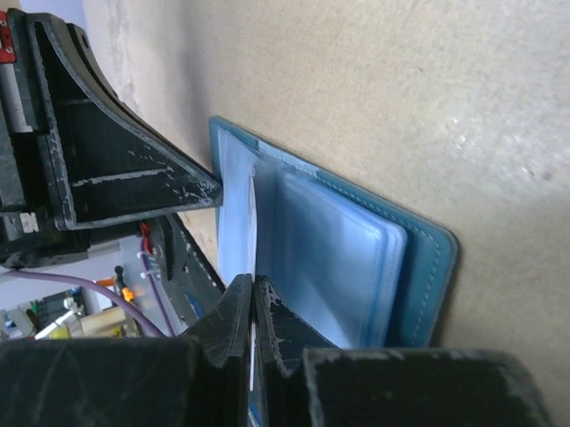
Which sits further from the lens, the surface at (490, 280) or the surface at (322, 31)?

It would be the surface at (322, 31).

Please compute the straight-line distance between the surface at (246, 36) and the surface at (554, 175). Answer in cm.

About 13.2 centimeters.

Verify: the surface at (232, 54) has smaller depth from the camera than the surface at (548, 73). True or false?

False

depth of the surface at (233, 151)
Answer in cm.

Roughly 19.6 centimeters.

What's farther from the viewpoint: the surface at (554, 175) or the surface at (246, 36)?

It would be the surface at (246, 36).

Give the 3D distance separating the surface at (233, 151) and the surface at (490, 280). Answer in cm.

Looks like 13.3 centimeters.

